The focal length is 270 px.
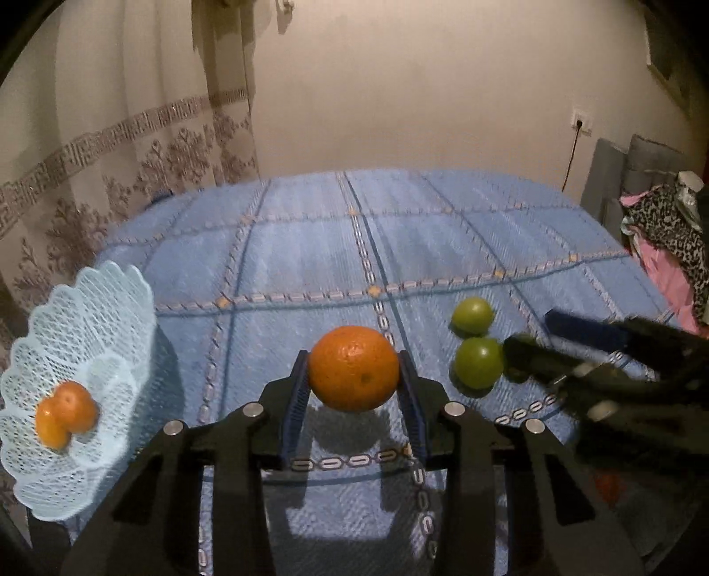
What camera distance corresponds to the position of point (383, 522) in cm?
10.4

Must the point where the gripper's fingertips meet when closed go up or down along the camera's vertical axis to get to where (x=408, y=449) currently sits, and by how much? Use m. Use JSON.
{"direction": "down", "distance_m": 0.056}

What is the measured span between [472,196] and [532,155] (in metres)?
1.019

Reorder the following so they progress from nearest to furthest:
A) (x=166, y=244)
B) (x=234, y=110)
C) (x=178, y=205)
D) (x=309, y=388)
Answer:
(x=309, y=388), (x=166, y=244), (x=178, y=205), (x=234, y=110)

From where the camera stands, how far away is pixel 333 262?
249 mm

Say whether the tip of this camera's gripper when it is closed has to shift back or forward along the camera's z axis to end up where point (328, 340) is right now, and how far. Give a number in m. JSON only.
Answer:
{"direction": "back", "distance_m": 0.025}

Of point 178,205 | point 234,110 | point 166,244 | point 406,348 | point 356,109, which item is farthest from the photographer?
point 356,109

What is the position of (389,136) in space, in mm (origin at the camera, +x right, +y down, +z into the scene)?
(143, -600, 931)

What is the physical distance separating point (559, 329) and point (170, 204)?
20.36 inches

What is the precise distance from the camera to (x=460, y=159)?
997 millimetres

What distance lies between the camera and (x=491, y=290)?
22.5 cm

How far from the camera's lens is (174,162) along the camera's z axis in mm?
464

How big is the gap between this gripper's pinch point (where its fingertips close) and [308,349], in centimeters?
6.1

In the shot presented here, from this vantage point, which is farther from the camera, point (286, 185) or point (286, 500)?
point (286, 185)

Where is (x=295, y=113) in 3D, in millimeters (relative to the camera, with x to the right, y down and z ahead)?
(-209, -656, 841)

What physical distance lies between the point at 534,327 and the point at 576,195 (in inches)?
60.06

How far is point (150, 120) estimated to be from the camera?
346 millimetres

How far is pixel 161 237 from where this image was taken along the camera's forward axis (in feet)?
0.924

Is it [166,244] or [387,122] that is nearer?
[166,244]

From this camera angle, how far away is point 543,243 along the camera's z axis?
272mm

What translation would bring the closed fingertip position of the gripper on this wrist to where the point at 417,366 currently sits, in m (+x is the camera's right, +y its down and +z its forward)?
(0.044, 0.016, 0.045)

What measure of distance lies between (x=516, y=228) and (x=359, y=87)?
2.773 feet

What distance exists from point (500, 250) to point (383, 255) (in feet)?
0.437

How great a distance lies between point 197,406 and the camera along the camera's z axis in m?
0.145

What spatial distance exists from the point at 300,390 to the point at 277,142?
1051 millimetres

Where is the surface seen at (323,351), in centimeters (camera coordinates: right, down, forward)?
(-1.1, 2.3, 10.4)
